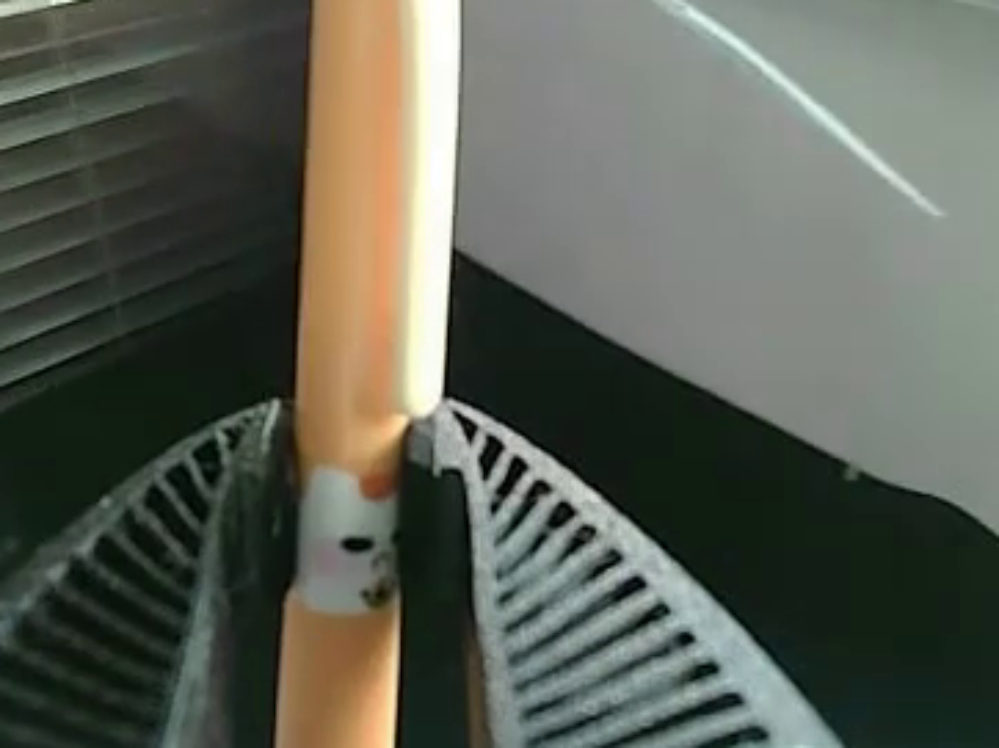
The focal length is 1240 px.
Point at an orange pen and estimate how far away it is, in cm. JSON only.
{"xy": [371, 128], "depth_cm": 12.7}
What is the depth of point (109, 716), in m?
0.088
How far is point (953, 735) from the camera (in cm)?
48.6
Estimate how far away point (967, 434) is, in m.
0.581
